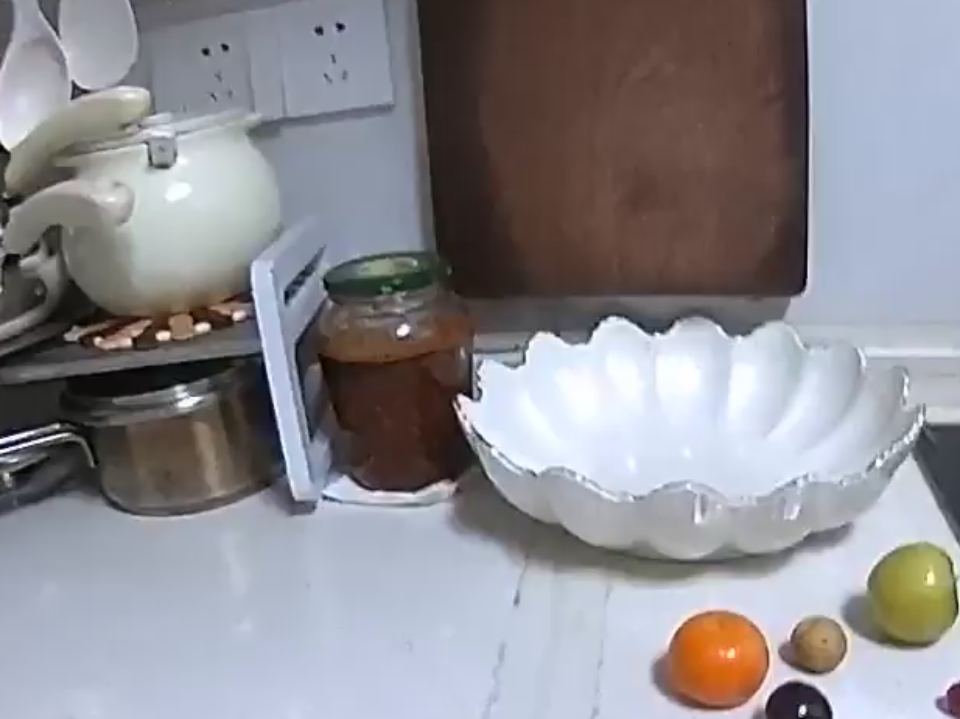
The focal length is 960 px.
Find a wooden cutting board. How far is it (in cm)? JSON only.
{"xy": [609, 38], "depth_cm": 59.9}
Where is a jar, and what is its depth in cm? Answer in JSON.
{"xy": [394, 372], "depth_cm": 59.1}
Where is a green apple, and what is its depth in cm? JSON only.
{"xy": [912, 593], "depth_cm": 42.6}
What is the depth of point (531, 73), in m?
0.618
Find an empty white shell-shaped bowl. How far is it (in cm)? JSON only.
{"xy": [694, 442], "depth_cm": 66.0}
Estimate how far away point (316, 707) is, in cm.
44.6
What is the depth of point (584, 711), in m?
0.427
